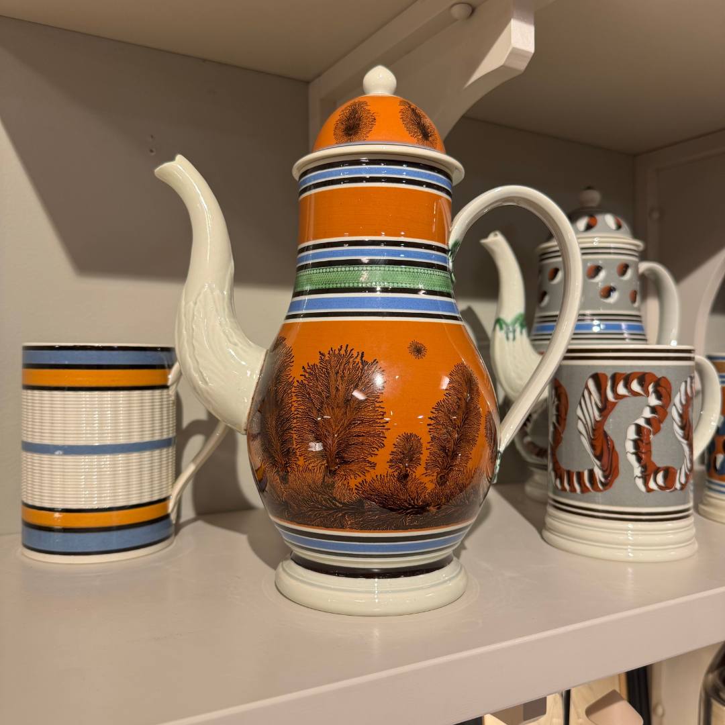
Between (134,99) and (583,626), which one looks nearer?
(583,626)

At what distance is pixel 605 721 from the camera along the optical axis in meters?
0.51

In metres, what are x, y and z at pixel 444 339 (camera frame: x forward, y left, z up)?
(0.38, -0.05, 0.01)

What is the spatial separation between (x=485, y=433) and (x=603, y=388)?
14 centimetres

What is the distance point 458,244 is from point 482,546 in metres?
0.23

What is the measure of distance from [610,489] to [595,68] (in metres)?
0.40

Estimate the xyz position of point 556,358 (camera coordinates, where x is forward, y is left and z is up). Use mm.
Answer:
(441, -125, 2)

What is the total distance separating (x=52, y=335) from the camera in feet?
1.86

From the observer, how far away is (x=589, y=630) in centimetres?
36

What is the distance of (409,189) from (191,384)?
0.59 ft

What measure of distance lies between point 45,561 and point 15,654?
153mm

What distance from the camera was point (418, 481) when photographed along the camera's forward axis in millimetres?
358

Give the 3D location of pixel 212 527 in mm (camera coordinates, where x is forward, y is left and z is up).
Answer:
(575, 126, -139)

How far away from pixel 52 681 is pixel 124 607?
9 cm

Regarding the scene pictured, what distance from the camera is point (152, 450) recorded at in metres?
0.50

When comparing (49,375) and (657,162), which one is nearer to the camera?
(49,375)

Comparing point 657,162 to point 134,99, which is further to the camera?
point 657,162

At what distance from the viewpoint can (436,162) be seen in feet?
1.34

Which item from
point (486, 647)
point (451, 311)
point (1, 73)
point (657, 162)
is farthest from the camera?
point (657, 162)

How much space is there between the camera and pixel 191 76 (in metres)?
0.62

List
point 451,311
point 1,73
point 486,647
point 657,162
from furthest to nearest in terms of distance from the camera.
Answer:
point 657,162 → point 1,73 → point 451,311 → point 486,647

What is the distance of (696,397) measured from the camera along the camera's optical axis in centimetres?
81

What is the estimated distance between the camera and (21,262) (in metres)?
0.56
